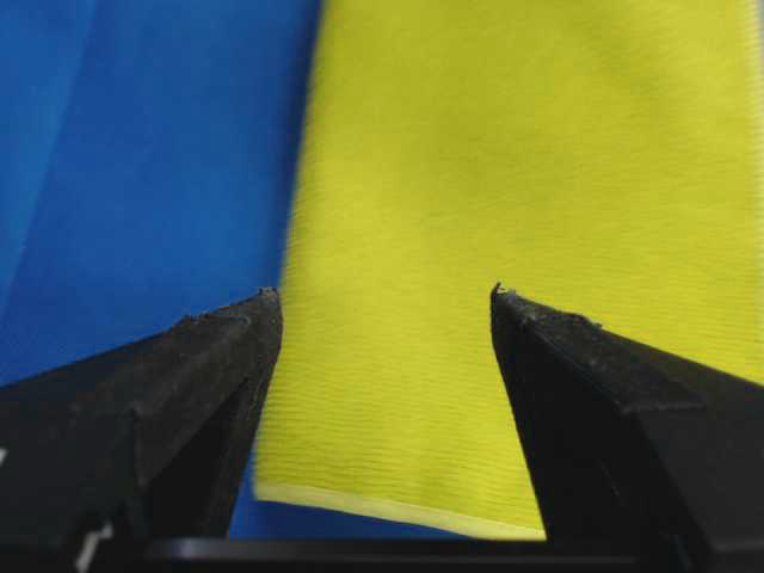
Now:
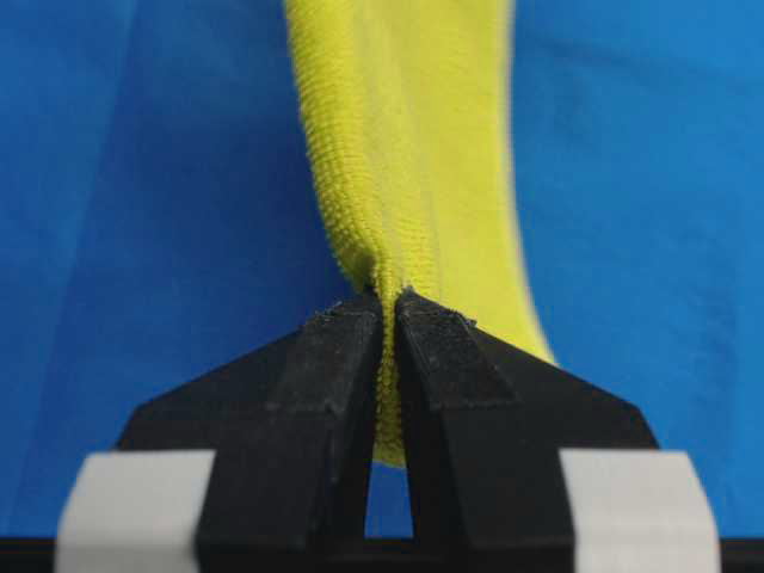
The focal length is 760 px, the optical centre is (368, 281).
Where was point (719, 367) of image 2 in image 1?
out of view
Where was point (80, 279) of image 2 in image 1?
[33, 294]
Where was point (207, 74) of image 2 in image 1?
[194, 52]
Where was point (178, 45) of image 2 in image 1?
[161, 19]
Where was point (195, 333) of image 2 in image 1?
hidden
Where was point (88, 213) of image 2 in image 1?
[47, 214]
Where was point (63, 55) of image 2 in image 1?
[26, 31]
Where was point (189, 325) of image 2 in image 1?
hidden
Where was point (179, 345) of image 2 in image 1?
hidden
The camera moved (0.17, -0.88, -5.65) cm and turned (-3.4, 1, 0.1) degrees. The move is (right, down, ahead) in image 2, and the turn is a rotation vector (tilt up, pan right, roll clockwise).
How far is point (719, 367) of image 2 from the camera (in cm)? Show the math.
Same point in image 1: out of view, so can't triangulate
Depth ~ 28.6 cm
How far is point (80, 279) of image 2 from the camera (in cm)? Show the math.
Same point in image 1: (33, 294)
Lens distortion: small
Without the rotation = (33, 294) rotated by (3.4, -1, -0.1) degrees = (17, 249)
Disparity in x = 17 - 80 = -63 px
Pixels from centre = 17 - 368 = -351 px
Depth = (focal length * move right - pixels from centre * move ahead) / disparity = (760 * 0.17 - (-351) * (-5.65)) / (-63) = (129.2 - 1983.15) / (-63) = -1853.95 / (-63) = 29.4 cm
